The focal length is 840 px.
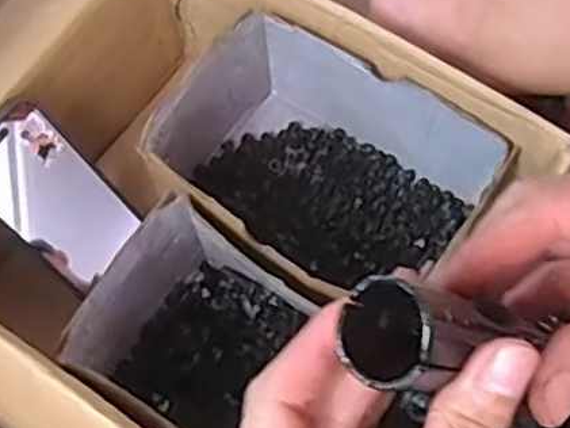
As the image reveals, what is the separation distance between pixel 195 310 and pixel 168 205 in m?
0.09

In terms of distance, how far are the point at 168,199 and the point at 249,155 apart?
0.12 metres

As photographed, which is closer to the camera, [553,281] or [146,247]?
[553,281]

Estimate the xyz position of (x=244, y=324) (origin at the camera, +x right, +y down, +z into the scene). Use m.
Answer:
(-0.028, 0.075, 0.572)

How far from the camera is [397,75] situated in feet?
1.82

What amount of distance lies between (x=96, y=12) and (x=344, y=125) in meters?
0.20

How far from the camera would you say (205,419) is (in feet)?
1.76

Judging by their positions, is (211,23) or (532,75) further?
(211,23)

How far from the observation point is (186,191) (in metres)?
0.53

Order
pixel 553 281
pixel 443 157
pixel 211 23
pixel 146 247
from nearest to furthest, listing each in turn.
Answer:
1. pixel 553 281
2. pixel 146 247
3. pixel 443 157
4. pixel 211 23

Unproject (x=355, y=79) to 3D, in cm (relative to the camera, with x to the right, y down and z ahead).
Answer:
(4.9, -9.3, 57.3)

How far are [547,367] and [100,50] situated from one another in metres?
0.42

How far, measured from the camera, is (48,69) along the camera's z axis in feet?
1.79

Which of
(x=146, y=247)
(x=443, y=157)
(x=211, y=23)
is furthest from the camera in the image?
(x=211, y=23)

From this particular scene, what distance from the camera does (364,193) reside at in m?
0.61

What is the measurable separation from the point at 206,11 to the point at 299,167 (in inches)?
5.58

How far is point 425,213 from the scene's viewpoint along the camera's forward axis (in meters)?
0.61

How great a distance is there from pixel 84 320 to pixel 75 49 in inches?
7.34

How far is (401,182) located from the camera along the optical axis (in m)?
0.62

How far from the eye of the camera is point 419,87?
554mm

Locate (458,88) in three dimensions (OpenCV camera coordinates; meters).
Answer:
(0.111, -0.080, 0.532)

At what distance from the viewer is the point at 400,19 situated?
598 mm
